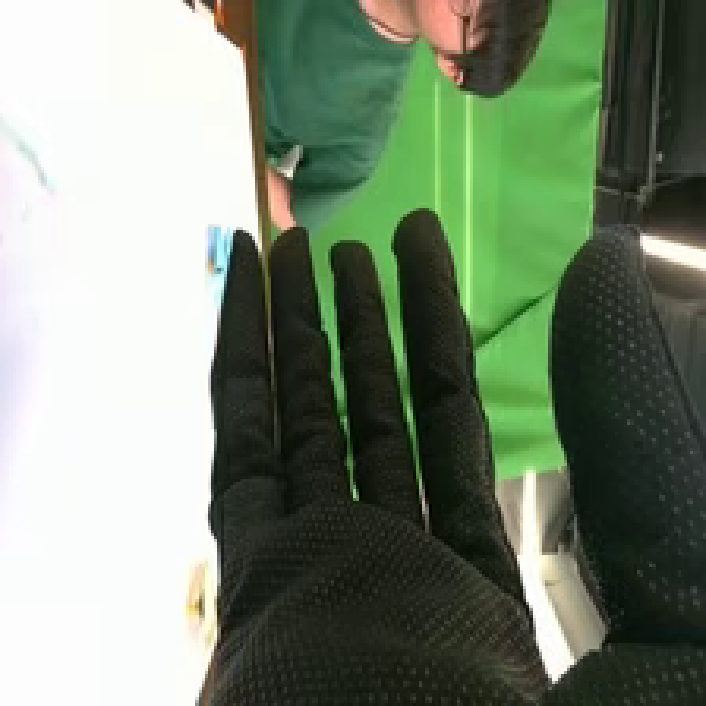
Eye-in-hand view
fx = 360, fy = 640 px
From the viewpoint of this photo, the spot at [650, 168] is 2.28 meters away.
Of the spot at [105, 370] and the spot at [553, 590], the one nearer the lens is the spot at [105, 370].
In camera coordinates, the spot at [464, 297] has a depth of 1.44 meters.
